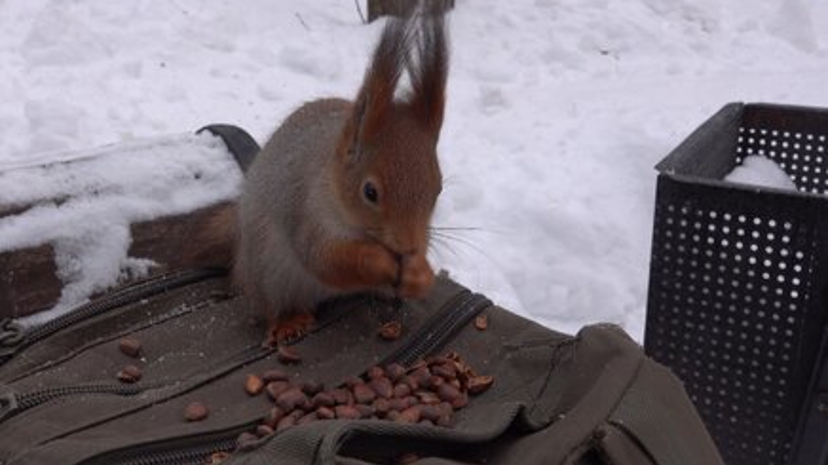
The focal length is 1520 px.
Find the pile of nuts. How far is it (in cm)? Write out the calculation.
Location: (371, 395)
Edges: (240, 435), (492, 382)
Size in the image = √((492 − 240)² + (435 − 382)²) = 258 px
True size ≈ 12.1 cm
Depth = focal length × true size ÷ size in the image = 1520 × 12.1 ÷ 258 = 71.3 cm
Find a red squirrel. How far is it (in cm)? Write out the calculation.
Location: (346, 186)
Edges: (270, 342), (441, 19)
Size in the image = √((441 − 270)² + (342 − 19)²) = 365 px
True size ≈ 19.3 cm
Depth = focal length × true size ÷ size in the image = 1520 × 19.3 ÷ 365 = 80.4 cm
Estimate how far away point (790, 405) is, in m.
0.83
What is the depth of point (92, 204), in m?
0.84
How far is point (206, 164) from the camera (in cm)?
90.7
